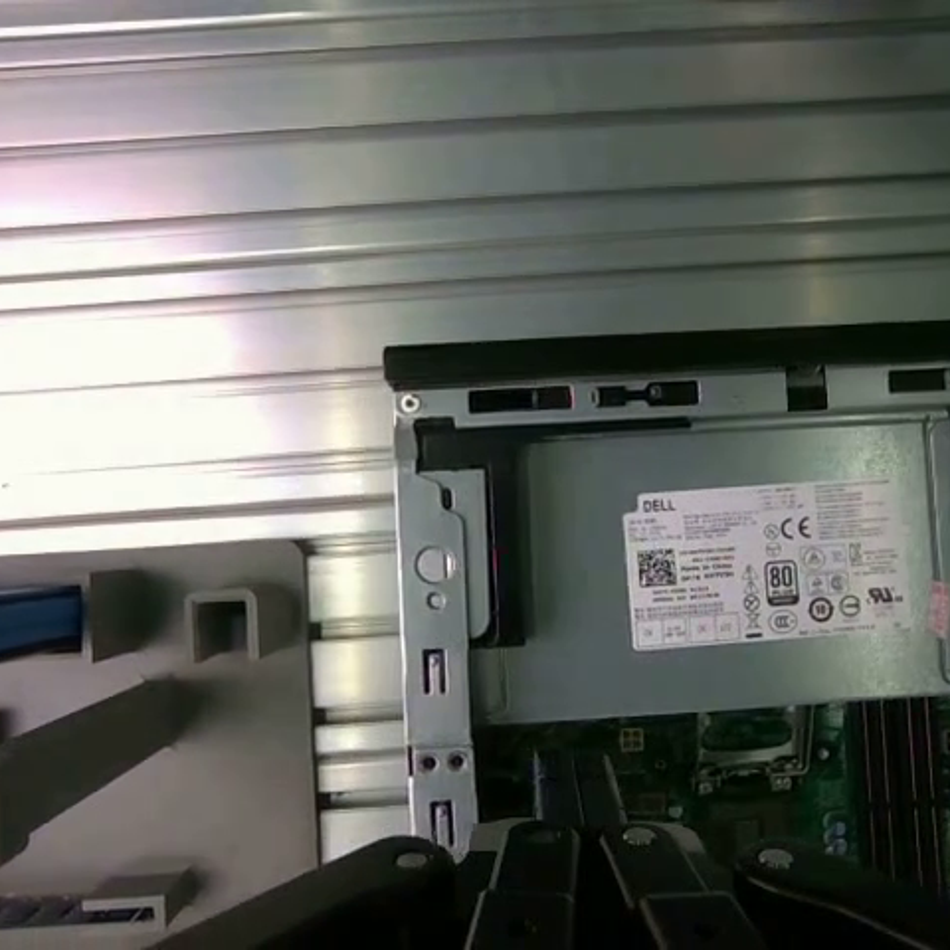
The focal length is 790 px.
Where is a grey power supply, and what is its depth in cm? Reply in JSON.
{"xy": [725, 576], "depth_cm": 21.4}
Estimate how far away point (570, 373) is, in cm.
20.5
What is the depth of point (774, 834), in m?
0.347
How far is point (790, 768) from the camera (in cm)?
34.5
